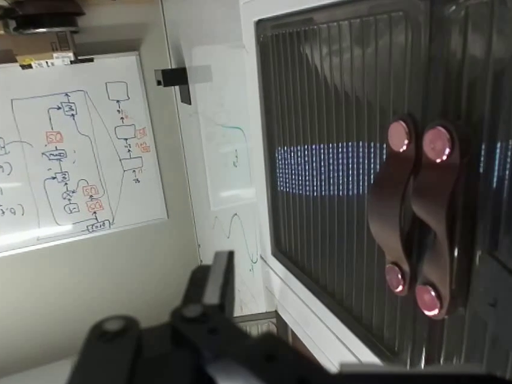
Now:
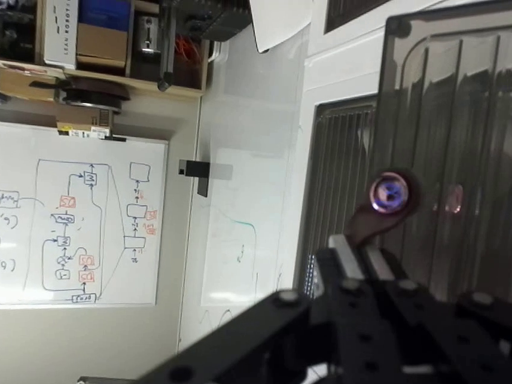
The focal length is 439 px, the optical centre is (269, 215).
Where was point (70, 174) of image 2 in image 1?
[48, 108]
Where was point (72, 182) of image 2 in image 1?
[52, 116]
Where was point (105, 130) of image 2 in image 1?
[68, 55]
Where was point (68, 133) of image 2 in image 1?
[31, 65]
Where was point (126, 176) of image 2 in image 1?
[105, 98]
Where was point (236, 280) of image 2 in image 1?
[238, 185]
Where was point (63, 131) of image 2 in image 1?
[26, 65]
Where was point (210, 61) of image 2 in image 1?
out of view
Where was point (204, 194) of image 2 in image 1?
[188, 101]
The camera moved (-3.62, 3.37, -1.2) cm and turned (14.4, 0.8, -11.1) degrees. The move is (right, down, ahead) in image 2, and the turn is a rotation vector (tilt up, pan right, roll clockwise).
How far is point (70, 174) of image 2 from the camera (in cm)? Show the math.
Same point in image 1: (48, 108)
Lens distortion: small
Without the rotation = (48, 108) rotated by (-14.4, -0.8, 11.1) degrees = (63, 180)
Parallax in x = 63 - 70 = -7 px, too small to triangulate
Depth: about 239.9 cm
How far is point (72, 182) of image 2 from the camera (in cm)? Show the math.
Same point in image 1: (52, 116)
Lens distortion: small
Without the rotation = (52, 116) rotated by (-14.4, -0.8, 11.1) degrees = (64, 188)
Parallax in x = 64 - 72 = -8 px, too small to triangulate
Depth: about 240.8 cm
